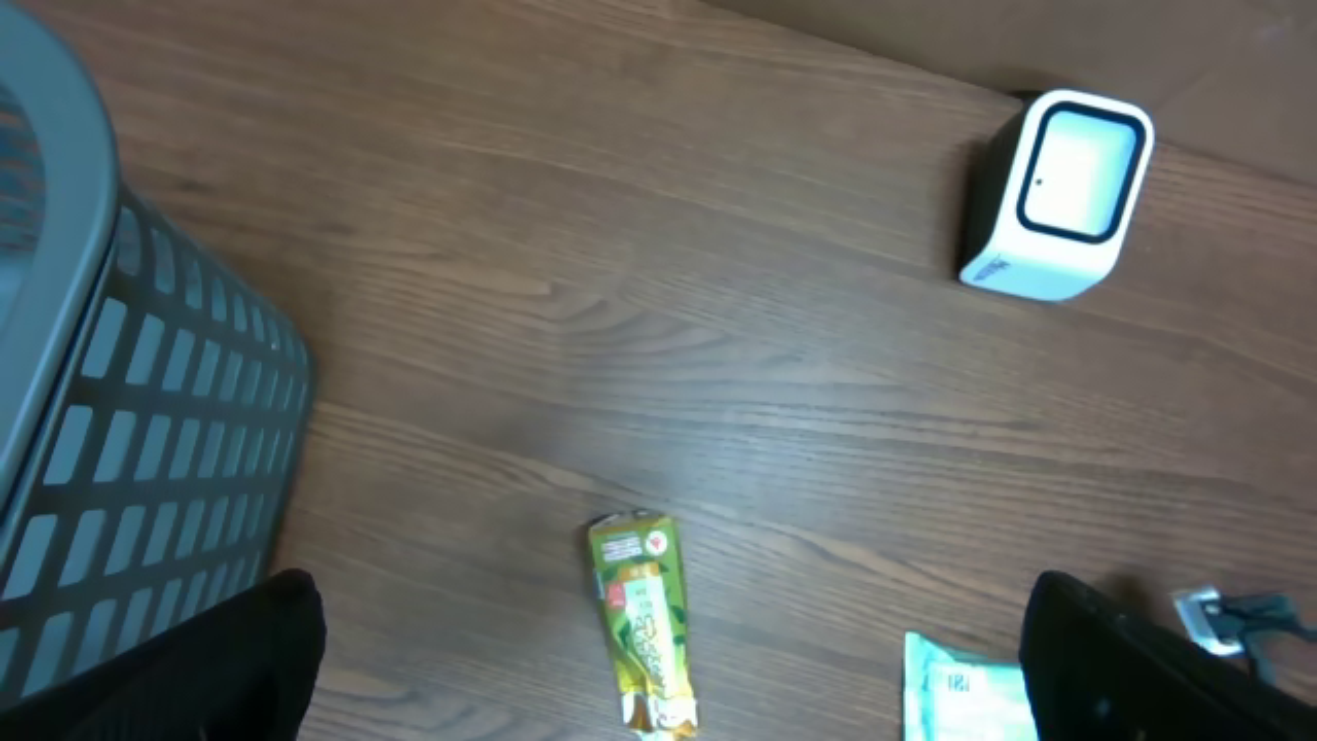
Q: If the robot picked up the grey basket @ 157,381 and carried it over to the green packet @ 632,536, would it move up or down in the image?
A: Down.
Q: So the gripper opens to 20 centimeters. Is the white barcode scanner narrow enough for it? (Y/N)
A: Y.
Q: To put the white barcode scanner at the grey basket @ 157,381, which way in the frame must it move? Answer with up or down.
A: Down.
